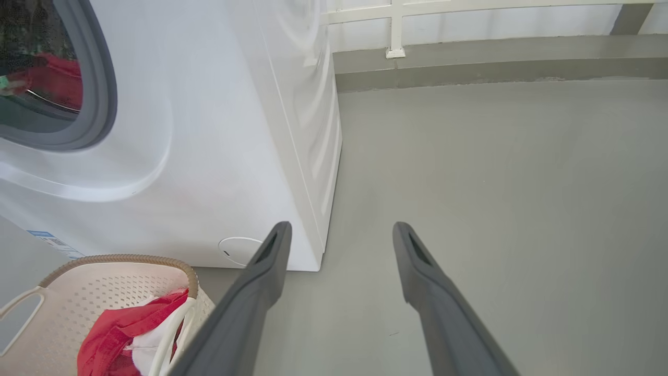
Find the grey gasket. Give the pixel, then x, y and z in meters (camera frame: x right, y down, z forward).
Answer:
(102, 99), at (-0.244, -0.117, 0.263)

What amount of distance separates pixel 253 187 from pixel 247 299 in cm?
25.8

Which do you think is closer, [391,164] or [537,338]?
[537,338]

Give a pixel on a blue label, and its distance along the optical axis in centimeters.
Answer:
(49, 241), 50.7 centimeters

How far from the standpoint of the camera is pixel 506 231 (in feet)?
1.622

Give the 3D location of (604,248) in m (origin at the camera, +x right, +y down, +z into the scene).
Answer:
(0.494, 0.070, 0.441)

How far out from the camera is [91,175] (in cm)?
35.7

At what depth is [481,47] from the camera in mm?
948

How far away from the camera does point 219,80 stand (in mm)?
217

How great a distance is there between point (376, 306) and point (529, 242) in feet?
1.043

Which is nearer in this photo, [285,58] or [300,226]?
[285,58]

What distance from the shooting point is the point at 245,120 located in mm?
243

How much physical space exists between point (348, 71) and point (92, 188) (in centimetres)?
87.0

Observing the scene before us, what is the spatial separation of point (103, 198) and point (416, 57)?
1039 mm

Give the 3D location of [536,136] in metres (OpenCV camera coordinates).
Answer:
(0.549, -0.197, 0.671)

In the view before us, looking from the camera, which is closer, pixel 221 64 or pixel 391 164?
pixel 221 64

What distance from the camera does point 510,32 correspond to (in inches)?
38.78

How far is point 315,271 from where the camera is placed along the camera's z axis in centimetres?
47.2

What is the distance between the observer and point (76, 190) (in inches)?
14.86
